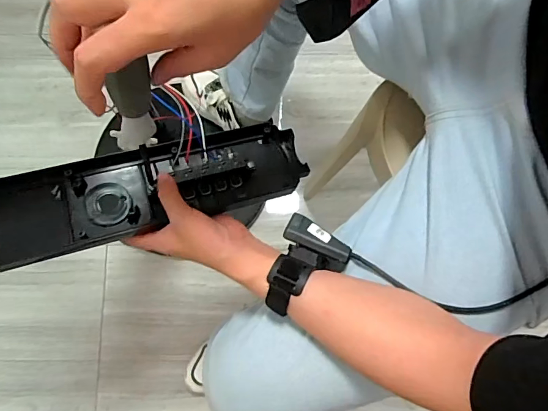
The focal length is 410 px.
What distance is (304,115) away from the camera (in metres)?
1.035

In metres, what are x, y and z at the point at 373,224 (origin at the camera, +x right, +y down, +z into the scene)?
(0.106, 0.020, 0.443)

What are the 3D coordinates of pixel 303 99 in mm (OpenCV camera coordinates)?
(73, -267, 1041)

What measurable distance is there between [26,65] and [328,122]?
0.823 metres

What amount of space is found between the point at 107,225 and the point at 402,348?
0.303 metres

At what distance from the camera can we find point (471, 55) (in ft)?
1.400

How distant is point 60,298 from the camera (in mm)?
990

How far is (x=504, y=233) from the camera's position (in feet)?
1.289

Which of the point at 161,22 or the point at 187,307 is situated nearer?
the point at 161,22

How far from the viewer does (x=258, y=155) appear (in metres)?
0.491

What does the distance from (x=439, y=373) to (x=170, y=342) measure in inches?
28.05

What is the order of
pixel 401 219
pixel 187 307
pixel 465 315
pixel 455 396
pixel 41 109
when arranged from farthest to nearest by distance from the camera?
1. pixel 41 109
2. pixel 187 307
3. pixel 401 219
4. pixel 465 315
5. pixel 455 396

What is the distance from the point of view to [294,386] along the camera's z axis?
1.284ft

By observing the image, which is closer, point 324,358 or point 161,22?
point 161,22

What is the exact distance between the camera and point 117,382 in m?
0.897

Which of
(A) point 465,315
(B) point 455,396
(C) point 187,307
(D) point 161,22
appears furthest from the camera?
(C) point 187,307

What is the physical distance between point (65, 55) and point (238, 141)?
0.258m

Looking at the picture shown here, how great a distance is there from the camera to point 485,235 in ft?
1.295

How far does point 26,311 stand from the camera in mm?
960

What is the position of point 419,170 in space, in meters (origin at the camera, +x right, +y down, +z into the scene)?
(0.156, -0.037, 0.448)

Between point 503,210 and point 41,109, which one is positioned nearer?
point 503,210

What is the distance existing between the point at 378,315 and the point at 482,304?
110 millimetres
